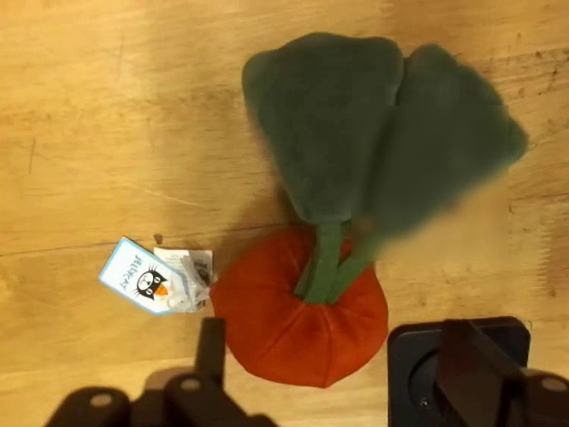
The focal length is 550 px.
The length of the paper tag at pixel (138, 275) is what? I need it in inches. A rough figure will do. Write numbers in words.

two inches

